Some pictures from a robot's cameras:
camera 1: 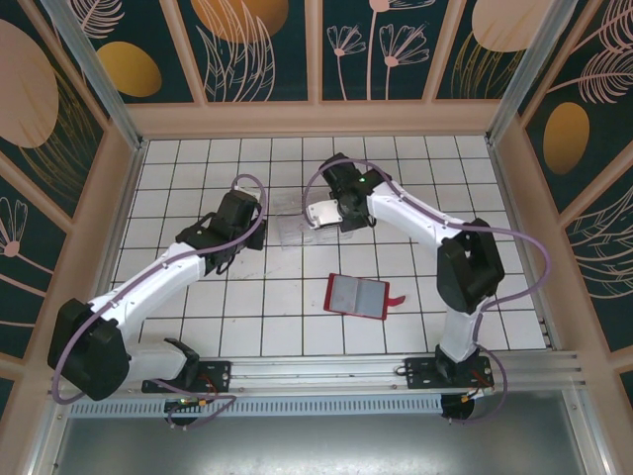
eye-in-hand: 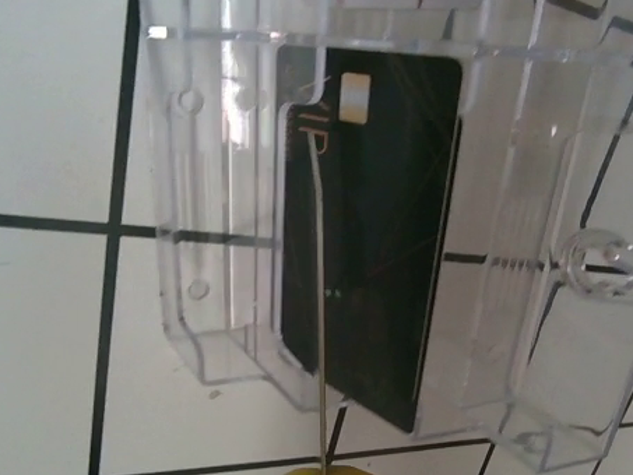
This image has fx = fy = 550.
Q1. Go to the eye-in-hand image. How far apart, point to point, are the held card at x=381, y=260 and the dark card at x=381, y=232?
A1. 0.3 inches

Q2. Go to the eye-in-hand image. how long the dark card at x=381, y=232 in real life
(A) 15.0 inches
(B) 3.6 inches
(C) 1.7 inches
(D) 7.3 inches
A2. B

